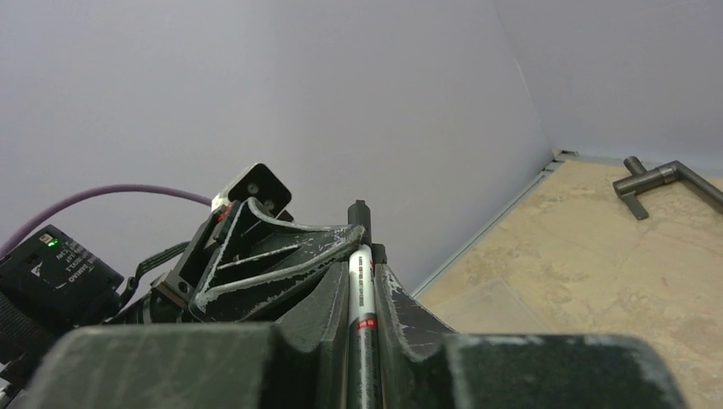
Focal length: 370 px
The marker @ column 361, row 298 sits 117 millimeters from the camera.
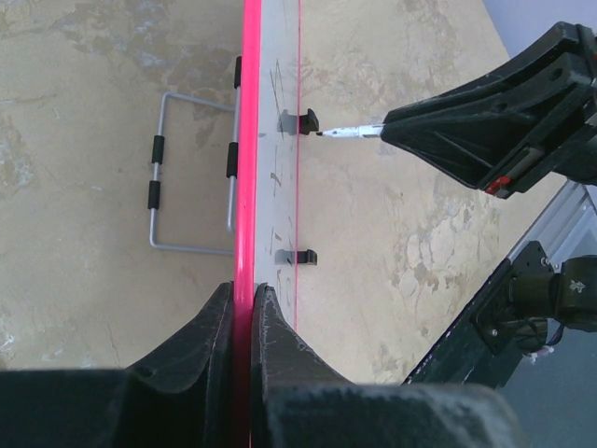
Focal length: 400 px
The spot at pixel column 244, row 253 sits 122 millimeters from the camera.
